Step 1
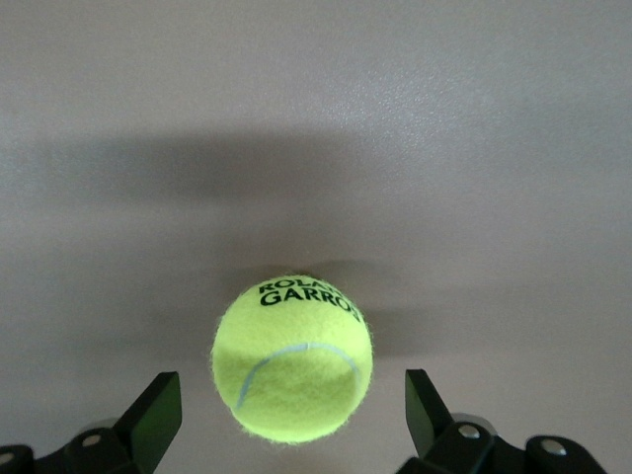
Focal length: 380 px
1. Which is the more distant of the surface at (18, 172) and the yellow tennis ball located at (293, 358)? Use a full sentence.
Of the surface at (18, 172) and the yellow tennis ball located at (293, 358), the one with the larger depth is the surface at (18, 172).
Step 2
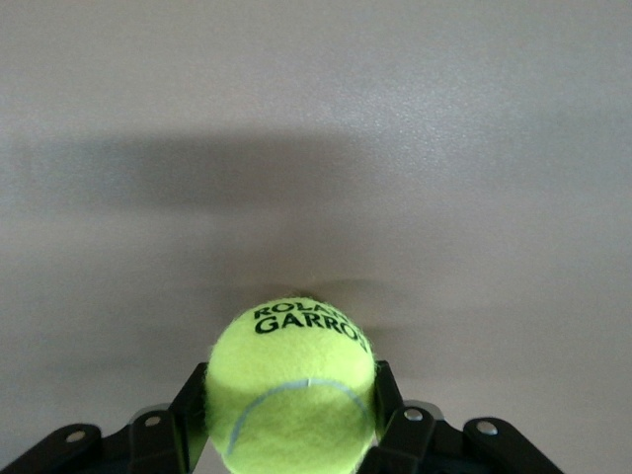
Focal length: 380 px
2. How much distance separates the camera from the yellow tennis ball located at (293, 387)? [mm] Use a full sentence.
The distance between the lens and the yellow tennis ball located at (293, 387) is 119 mm.
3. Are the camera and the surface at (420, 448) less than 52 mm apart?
no
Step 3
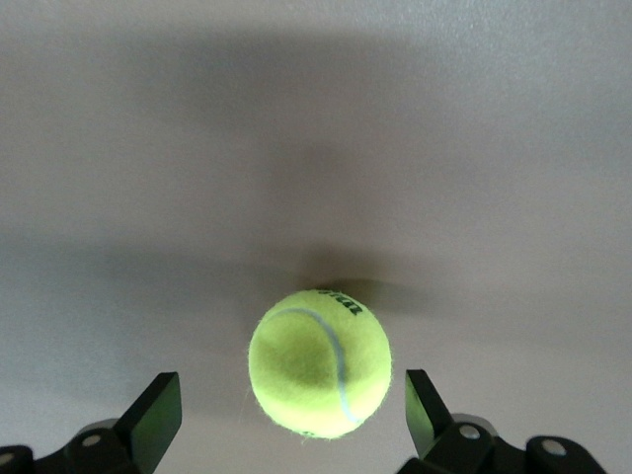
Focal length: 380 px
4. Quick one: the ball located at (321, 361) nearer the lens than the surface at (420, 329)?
yes
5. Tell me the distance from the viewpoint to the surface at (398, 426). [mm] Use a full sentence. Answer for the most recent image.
The distance between the camera and the surface at (398, 426) comes out to 242 mm.
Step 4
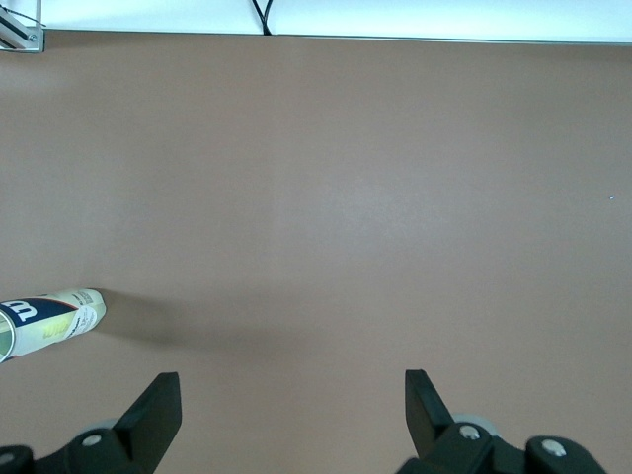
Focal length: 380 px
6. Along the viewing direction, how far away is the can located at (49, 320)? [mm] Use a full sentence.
The can located at (49, 320) is at a depth of 518 mm.
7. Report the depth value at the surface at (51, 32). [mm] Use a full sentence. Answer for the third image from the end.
The distance between the lens and the surface at (51, 32) is 147 mm.
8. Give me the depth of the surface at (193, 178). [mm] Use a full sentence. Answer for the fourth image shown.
Looking through the camera, the surface at (193, 178) is about 652 mm away.
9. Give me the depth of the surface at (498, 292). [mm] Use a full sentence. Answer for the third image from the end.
The surface at (498, 292) is at a depth of 171 mm.
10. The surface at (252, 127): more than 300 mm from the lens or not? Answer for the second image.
no
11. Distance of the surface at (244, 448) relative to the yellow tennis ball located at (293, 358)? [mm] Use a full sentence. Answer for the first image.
The Euclidean distance from the yellow tennis ball located at (293, 358) to the surface at (244, 448) measures 111 mm.
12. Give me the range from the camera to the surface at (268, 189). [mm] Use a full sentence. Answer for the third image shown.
Along the camera's viewing axis, the surface at (268, 189) is 181 mm out.
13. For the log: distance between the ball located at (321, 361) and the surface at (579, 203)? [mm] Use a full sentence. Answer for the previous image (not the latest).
In the real scene, the ball located at (321, 361) and the surface at (579, 203) are separated by 131 mm, point to point.
